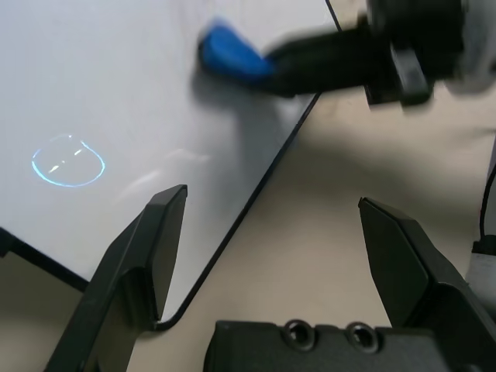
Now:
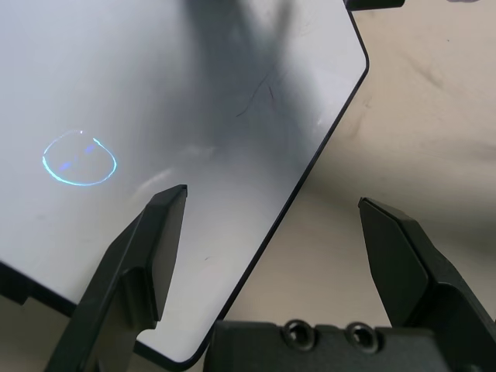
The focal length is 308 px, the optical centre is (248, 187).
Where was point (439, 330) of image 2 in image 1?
on the gripper
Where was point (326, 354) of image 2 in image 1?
on the gripper
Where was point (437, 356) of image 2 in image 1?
on the gripper
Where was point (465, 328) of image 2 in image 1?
on the gripper
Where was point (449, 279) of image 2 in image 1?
on the gripper
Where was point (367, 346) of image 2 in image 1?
on the gripper
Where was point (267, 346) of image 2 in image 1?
on the gripper
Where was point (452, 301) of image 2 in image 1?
on the gripper
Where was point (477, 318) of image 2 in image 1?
on the gripper
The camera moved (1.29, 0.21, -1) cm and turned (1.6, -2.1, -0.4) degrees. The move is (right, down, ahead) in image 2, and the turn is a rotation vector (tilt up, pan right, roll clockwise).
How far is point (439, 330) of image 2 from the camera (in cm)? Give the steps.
Match in image 1: it moves with the camera, so can't triangulate
Estimated depth ≈ 8.0 cm
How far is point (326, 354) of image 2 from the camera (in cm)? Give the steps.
Match in image 1: it moves with the camera, so can't triangulate
Estimated depth ≈ 5.6 cm
